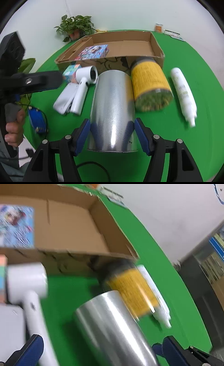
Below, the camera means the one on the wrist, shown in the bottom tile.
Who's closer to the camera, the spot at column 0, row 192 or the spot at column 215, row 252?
the spot at column 0, row 192
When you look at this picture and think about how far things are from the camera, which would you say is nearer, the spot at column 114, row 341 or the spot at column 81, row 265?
the spot at column 114, row 341
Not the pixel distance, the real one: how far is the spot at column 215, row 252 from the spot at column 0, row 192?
2.602 meters
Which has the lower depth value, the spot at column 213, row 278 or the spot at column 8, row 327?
the spot at column 8, row 327
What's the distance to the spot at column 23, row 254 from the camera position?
0.165 meters
